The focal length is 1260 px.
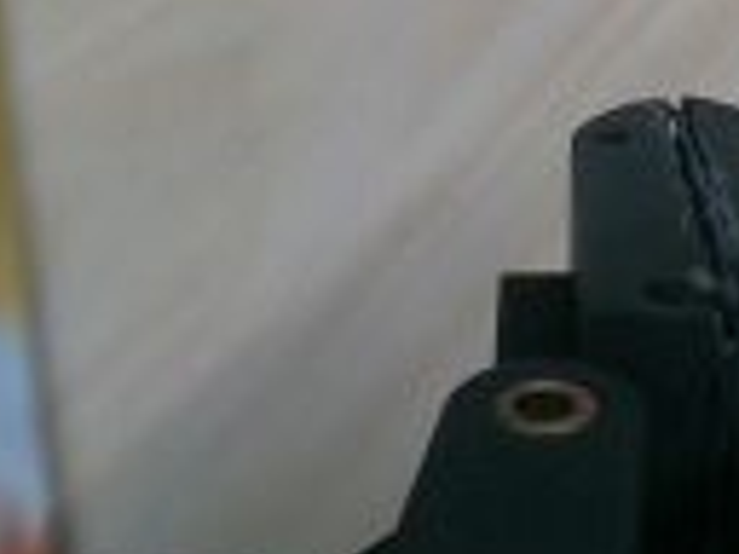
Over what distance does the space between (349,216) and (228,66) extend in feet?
0.087

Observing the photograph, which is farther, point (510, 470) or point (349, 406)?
point (349, 406)

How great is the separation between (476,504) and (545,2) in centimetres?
11.5

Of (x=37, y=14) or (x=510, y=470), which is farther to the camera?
(x=37, y=14)

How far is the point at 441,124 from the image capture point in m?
0.162

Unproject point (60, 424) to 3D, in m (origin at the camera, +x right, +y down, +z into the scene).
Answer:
(-0.034, 0.016, 0.152)

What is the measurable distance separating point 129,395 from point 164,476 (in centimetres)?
1.0

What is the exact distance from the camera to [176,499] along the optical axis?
149mm

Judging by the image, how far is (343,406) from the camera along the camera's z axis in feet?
0.497

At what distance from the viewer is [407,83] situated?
0.539ft

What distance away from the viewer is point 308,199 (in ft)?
0.524

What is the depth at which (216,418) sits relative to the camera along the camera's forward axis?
152mm

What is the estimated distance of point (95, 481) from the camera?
15.0cm

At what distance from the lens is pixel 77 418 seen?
0.152 metres

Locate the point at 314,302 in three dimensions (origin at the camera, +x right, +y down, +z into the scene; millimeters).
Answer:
(-6, 3, 156)

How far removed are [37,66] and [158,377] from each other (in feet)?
0.147

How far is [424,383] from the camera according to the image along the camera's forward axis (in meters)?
0.152

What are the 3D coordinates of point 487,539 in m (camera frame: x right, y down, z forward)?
(0.006, 0.013, 0.063)

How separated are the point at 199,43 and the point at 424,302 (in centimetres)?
4.6

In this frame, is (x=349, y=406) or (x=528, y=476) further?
(x=349, y=406)
